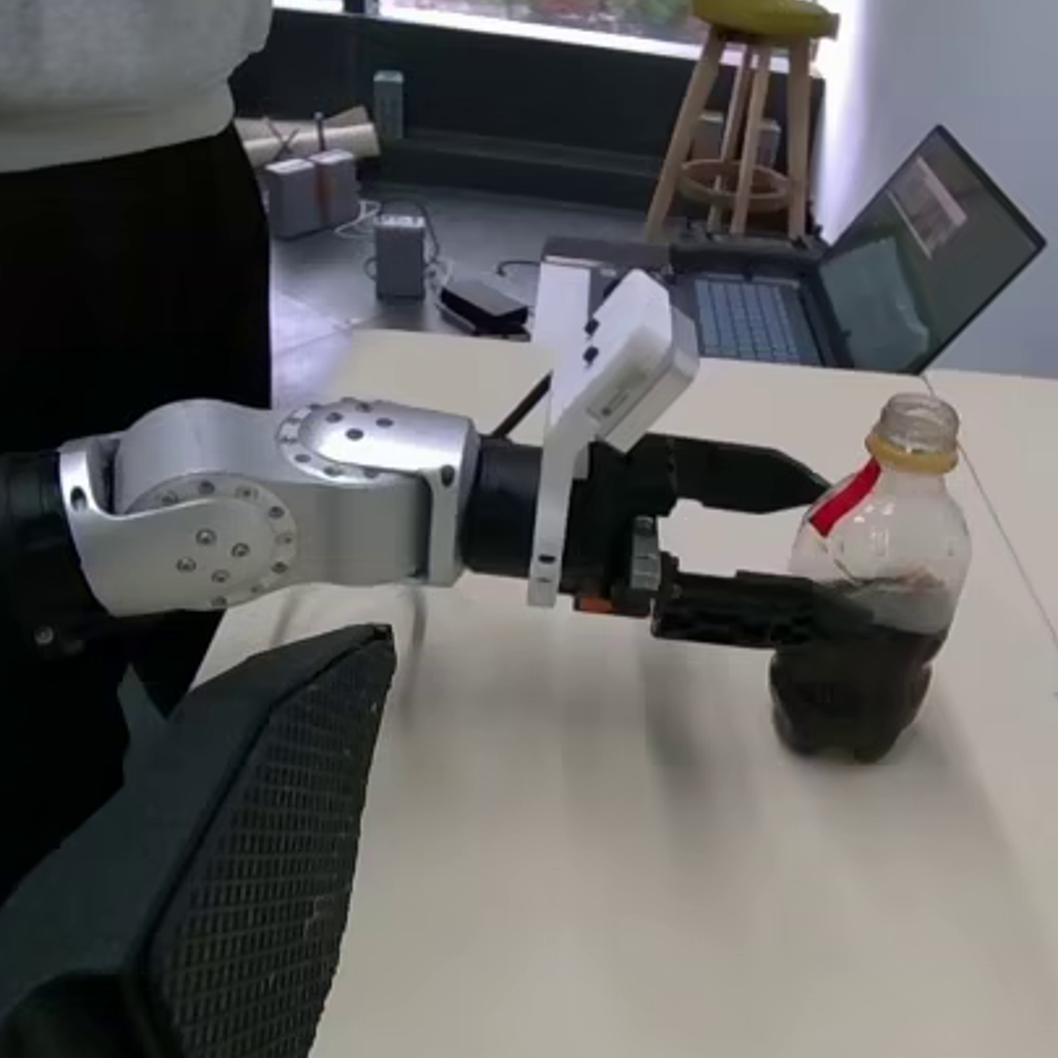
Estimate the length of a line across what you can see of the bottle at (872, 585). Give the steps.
Real size ≈ 13.1 cm
Opposite edges: (820, 752), (931, 398)
Size in pixels = sqrt((931 - 820)^2 + (752 - 398)^2) = 371 px
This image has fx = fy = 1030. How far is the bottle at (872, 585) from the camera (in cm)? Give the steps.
Depth = focal length * real size / size in pixels = 1030 * 13.1 / 371 = 36.4 cm
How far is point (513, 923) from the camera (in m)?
0.308
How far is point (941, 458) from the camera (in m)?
0.340
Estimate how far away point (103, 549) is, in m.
0.292
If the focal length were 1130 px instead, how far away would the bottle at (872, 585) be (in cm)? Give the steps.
Depth = focal length * real size / size in pixels = 1130 * 13.1 / 371 = 39.9 cm
